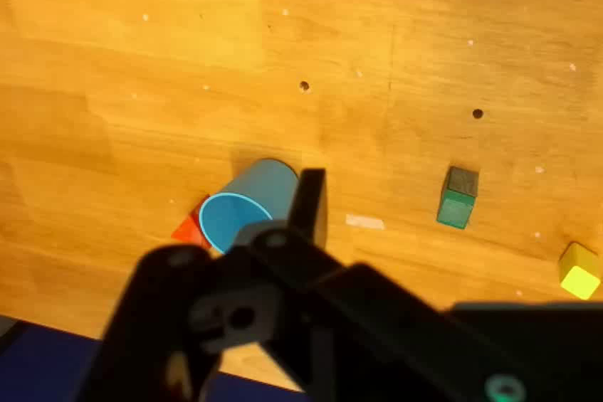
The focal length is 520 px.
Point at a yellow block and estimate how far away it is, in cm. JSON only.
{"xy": [579, 262], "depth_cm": 47.9}
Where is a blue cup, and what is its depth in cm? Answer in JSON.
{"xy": [253, 198], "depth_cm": 46.3}
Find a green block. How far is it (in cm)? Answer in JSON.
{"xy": [459, 187], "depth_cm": 47.3}
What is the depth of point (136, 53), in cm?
51.9
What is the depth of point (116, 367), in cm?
7.9
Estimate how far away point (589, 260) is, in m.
0.485
